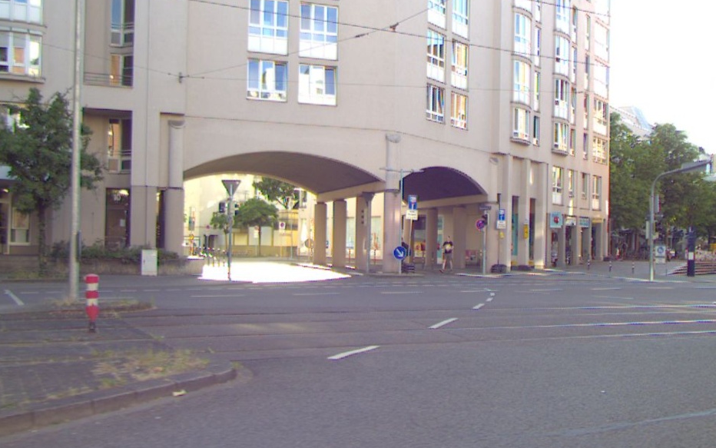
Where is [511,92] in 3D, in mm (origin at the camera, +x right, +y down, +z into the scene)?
(8996, -7399, 44302)

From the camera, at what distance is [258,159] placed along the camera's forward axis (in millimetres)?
41794

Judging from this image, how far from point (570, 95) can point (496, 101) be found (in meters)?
11.3

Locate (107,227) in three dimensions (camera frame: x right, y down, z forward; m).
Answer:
(-12.46, 0.16, 37.78)

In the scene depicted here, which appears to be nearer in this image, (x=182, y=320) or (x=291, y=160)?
(x=182, y=320)

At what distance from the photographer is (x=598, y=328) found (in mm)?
12236

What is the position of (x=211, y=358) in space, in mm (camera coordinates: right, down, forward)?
(-1508, 1332, 7806)

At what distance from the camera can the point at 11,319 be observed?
11.7 metres

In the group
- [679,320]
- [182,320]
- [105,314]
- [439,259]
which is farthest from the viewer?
[439,259]

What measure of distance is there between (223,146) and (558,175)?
25.8m

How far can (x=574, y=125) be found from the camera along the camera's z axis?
52.5m

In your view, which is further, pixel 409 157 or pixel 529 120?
pixel 529 120

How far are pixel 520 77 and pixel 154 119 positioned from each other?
22727 mm

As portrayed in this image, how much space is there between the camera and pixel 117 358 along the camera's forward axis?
25.1ft

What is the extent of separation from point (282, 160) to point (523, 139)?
49.5 ft

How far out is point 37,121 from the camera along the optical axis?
84.8ft

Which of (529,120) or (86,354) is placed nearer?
(86,354)

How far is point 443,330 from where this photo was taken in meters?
11.5

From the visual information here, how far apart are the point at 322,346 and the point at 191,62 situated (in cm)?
2580

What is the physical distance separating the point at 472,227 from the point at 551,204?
5.50 meters

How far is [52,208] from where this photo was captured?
101ft

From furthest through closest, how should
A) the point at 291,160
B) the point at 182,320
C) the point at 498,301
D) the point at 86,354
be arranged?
1. the point at 291,160
2. the point at 498,301
3. the point at 182,320
4. the point at 86,354

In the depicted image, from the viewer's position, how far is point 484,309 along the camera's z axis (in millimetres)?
15068
